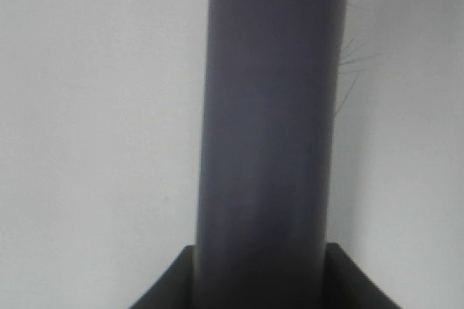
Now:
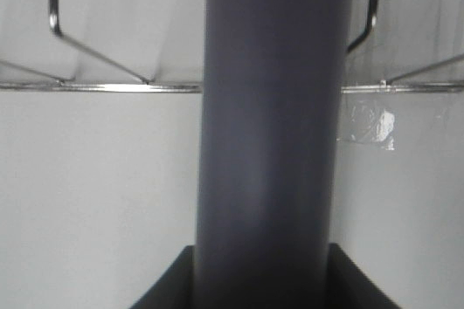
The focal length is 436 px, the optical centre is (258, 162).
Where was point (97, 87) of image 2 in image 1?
out of view
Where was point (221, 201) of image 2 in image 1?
moved
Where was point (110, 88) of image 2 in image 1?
out of view
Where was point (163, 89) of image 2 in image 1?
out of view
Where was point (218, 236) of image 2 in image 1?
moved
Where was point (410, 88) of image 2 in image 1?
out of view
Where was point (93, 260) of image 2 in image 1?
[81, 19]
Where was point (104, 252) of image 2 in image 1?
[92, 10]
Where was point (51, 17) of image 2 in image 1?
out of view
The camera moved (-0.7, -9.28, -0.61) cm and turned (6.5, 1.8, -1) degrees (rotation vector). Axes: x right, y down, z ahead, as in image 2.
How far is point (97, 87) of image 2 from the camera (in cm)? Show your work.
Match in image 1: out of view, so can't triangulate
Depth by eye ≈ 20.5 cm
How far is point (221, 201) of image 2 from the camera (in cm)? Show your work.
Match in image 1: it moved, so can't triangulate
Depth by eye ≈ 9.1 cm
